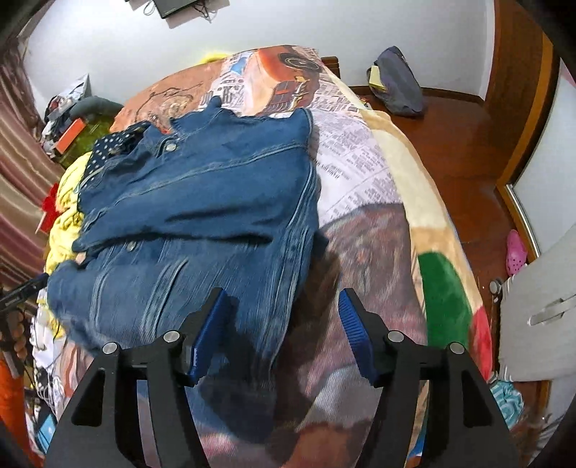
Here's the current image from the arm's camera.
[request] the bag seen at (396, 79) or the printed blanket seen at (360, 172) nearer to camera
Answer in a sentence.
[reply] Between the printed blanket seen at (360, 172) and the bag seen at (396, 79), the nearer to the camera turns out to be the printed blanket.
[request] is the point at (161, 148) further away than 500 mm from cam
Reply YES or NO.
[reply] NO
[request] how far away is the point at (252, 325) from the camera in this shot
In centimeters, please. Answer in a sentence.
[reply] The point at (252, 325) lies at roughly 13.8 cm from the camera.
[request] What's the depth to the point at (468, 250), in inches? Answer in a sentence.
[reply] The distance from the camera to the point at (468, 250) is 24.8 in.
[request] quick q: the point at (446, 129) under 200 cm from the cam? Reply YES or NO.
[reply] YES
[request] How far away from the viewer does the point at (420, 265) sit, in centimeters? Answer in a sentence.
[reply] From the lens, the point at (420, 265) is about 17.1 cm away.
